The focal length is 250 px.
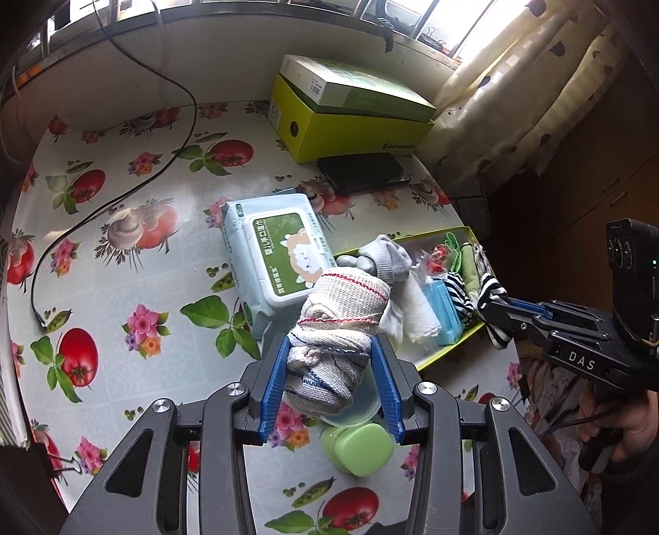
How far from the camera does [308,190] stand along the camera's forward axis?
35.1cm

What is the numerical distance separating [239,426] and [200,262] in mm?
234

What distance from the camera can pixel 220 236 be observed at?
0.280 metres

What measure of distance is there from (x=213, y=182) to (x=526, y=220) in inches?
42.11

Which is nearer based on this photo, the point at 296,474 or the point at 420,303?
the point at 296,474

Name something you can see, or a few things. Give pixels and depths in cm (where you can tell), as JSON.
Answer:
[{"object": "green case", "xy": [363, 449], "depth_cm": 18.0}, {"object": "tray", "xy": [424, 353], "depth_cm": 29.9}, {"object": "black cable", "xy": [111, 203]}, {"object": "rolled white cloth", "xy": [338, 325], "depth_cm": 11.9}]

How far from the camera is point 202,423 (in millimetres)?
61

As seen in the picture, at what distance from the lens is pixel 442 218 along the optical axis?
425 mm

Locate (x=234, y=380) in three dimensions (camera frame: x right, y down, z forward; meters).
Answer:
(-0.093, 0.104, 0.226)

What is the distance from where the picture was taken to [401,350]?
0.291m

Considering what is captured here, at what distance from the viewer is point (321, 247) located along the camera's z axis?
0.241m

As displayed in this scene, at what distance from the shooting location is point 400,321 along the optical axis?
10.80 inches

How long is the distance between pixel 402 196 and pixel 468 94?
0.310m

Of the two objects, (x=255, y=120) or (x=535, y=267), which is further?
(x=535, y=267)

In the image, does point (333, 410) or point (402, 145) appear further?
point (402, 145)

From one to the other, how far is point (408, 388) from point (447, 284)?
0.889ft

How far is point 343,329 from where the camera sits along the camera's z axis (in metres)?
0.119

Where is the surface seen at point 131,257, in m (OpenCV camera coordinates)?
(-0.232, -0.023, 0.232)
